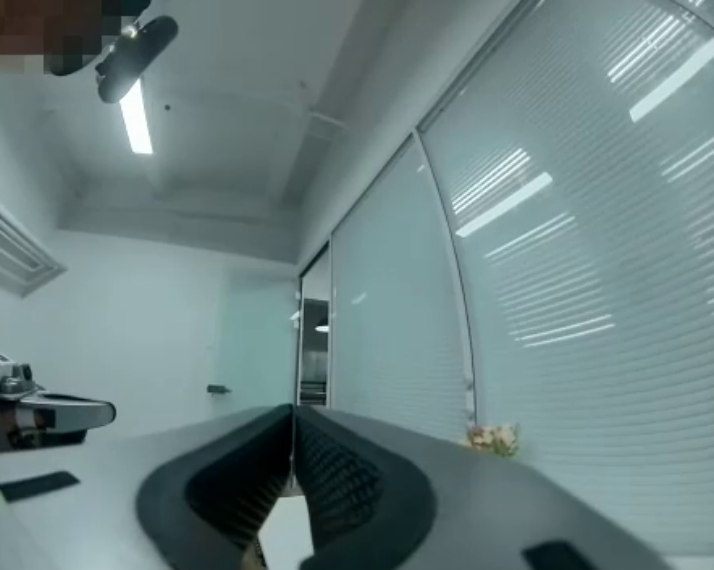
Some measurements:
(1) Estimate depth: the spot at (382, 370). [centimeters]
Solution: 120.8cm
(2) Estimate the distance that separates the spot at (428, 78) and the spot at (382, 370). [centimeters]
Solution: 153.3cm
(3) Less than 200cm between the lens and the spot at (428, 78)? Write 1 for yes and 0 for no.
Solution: 1
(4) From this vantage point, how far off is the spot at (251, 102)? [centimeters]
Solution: 179.2cm
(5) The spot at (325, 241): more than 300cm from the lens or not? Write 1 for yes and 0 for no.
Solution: 0
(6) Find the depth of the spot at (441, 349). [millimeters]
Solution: 919mm
